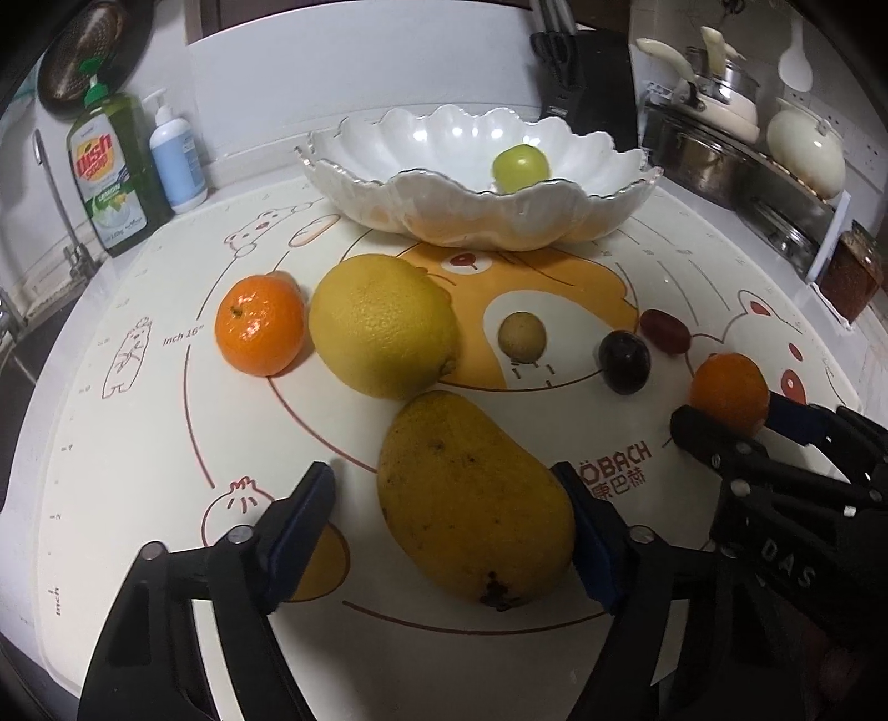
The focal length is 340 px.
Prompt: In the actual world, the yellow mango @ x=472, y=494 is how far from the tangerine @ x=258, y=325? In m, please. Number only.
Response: 0.108

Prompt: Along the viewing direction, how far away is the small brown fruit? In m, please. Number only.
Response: 0.147

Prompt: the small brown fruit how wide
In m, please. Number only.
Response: 0.022

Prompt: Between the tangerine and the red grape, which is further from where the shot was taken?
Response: red grape

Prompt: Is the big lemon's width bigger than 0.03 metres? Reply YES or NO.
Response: YES

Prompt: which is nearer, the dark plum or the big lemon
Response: big lemon

